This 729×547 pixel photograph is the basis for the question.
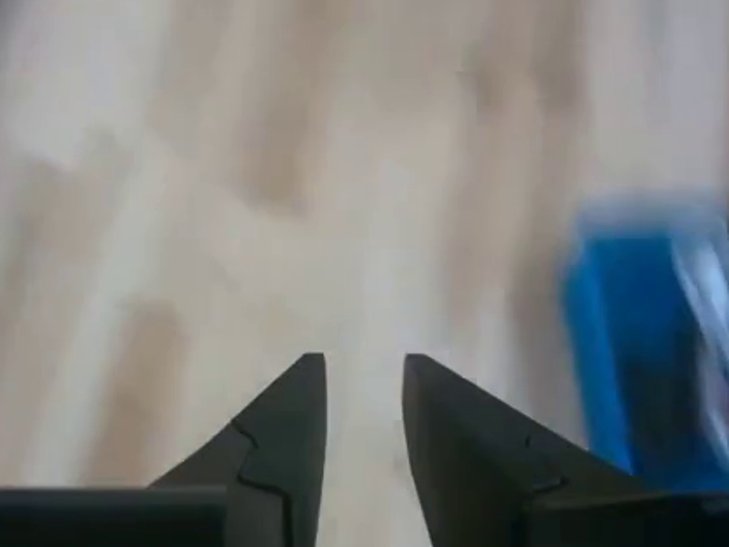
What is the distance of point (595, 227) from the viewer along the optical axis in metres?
0.36

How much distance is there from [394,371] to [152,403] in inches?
5.46

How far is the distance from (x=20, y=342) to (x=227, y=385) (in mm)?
121

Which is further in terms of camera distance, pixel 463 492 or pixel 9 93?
pixel 9 93

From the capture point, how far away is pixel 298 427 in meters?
0.07

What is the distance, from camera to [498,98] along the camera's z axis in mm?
368

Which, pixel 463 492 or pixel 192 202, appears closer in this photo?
pixel 463 492

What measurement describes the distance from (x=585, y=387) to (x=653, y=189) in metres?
0.14

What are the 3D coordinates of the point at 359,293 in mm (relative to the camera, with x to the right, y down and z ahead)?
(-4, 12, 333)

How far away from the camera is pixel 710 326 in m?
0.31

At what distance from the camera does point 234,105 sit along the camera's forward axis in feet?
1.13

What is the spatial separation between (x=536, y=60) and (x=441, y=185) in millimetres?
108

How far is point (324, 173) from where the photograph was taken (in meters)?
0.34

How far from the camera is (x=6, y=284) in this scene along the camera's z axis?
308mm

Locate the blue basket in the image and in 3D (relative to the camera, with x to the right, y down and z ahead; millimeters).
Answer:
[686, 352], at (172, 43, 320)

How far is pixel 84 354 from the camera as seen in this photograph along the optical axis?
0.31 m

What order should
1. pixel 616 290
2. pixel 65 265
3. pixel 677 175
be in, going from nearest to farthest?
pixel 65 265, pixel 616 290, pixel 677 175

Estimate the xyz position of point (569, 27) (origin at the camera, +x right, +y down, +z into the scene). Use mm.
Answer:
(133, -162, 383)
